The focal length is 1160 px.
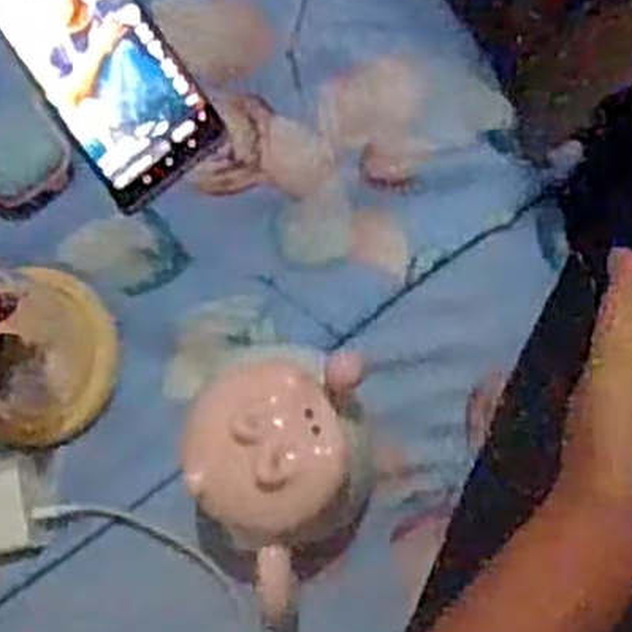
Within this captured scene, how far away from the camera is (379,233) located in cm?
62.9

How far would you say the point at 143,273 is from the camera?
25.71 inches

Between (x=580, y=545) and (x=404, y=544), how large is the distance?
147 mm

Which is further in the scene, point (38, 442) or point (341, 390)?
point (38, 442)

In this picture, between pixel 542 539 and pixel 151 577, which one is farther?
pixel 151 577

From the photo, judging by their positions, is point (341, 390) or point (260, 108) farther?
point (260, 108)

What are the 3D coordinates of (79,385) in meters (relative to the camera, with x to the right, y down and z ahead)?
(-0.132, 0.039, 0.646)

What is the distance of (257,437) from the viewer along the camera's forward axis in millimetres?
532

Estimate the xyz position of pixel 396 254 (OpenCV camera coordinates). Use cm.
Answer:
(4.2, -3.2, 62.5)

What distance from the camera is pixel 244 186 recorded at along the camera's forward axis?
64.8cm

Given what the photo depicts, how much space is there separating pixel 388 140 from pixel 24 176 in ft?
0.672

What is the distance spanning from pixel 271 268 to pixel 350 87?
0.104 meters

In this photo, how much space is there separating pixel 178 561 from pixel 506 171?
0.900 feet

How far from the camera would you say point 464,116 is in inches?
25.07

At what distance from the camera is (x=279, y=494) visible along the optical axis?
537 millimetres

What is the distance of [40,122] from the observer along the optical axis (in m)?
0.664

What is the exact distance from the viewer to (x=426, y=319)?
627 mm

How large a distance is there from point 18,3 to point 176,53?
0.097 metres

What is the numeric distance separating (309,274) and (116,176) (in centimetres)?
12.3

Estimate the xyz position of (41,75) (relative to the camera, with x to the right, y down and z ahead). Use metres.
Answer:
(-0.154, -0.134, 0.666)

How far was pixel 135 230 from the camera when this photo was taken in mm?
655
